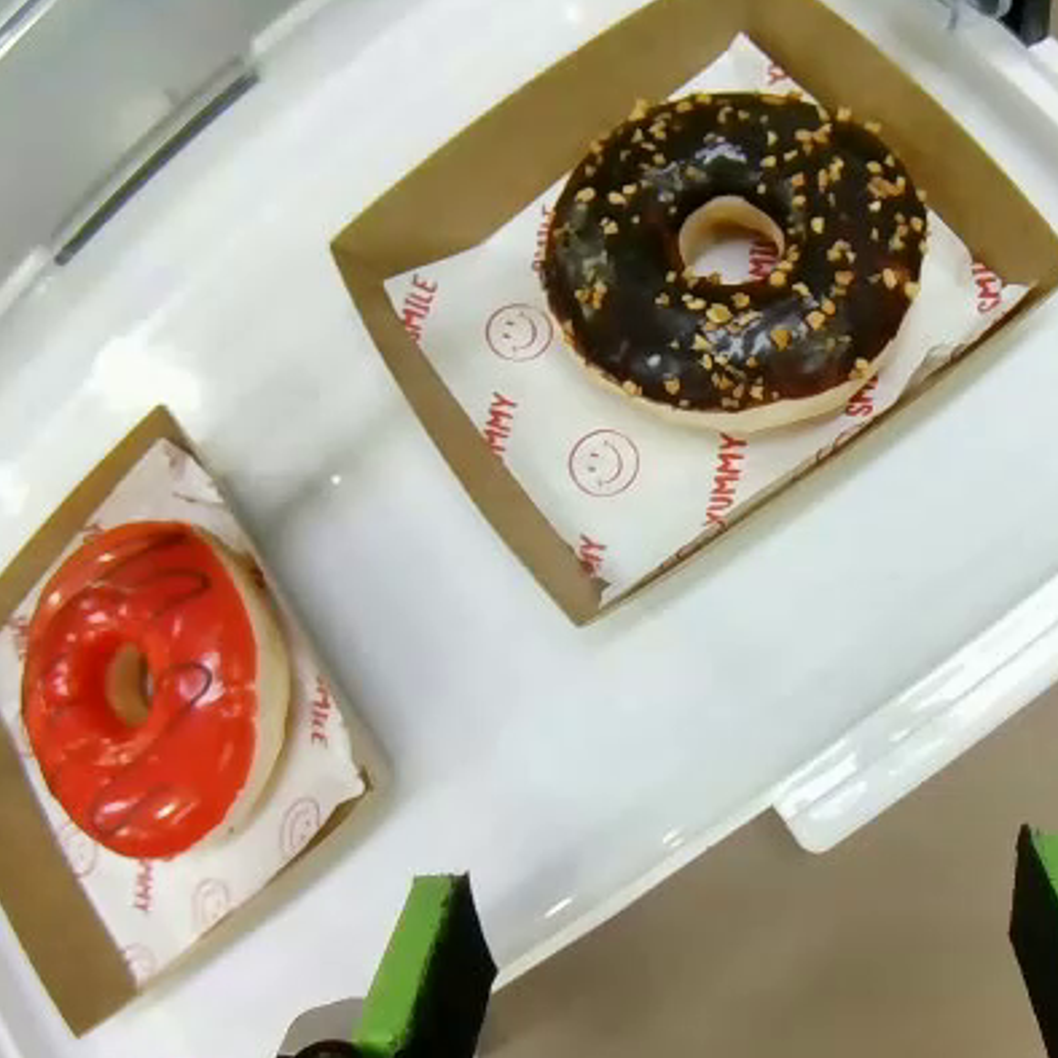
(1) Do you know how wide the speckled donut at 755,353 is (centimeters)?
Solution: 8.9 cm
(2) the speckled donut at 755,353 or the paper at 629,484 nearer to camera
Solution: the speckled donut
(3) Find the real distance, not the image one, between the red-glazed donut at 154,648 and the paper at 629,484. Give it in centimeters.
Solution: 13.6 cm
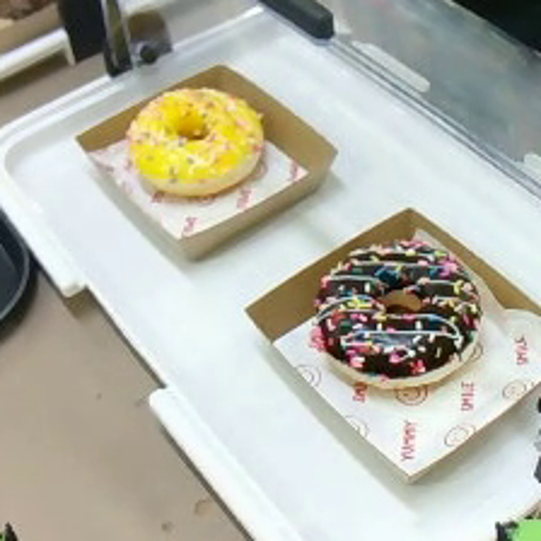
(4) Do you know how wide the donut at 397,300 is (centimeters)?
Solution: 8.9 cm
